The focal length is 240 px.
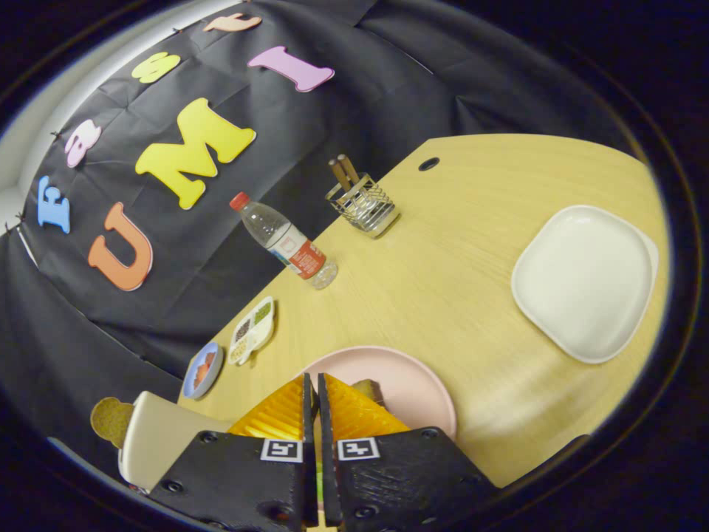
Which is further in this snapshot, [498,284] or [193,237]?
[193,237]

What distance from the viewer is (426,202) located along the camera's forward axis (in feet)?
1.310

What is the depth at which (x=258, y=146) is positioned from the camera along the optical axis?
0.617 meters

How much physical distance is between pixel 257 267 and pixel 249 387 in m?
0.520

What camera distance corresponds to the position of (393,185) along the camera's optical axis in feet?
1.804

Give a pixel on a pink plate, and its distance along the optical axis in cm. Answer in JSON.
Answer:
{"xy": [412, 384], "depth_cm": 17.7}

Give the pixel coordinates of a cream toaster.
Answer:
(157, 436)

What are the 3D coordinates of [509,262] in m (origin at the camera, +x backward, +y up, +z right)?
(-0.212, 0.005, 0.166)

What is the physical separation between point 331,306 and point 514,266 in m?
0.270

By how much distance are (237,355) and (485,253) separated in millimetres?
483

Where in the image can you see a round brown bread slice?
[110, 420]

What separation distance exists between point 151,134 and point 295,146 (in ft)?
1.782

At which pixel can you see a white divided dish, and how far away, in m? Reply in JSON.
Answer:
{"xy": [253, 330], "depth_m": 0.457}

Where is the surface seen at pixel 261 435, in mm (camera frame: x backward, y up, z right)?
(-67, -81, -34)

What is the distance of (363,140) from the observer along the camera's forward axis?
69.7 cm

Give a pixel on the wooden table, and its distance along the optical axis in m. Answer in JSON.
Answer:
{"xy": [453, 281], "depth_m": 0.252}

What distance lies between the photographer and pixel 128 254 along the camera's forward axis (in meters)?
0.579

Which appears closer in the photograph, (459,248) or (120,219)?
(459,248)

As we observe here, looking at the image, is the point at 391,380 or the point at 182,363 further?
the point at 182,363

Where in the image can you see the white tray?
(586, 281)

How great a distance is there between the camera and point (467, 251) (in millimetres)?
265

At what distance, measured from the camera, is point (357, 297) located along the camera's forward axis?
1.127 ft

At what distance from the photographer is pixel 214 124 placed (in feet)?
1.747
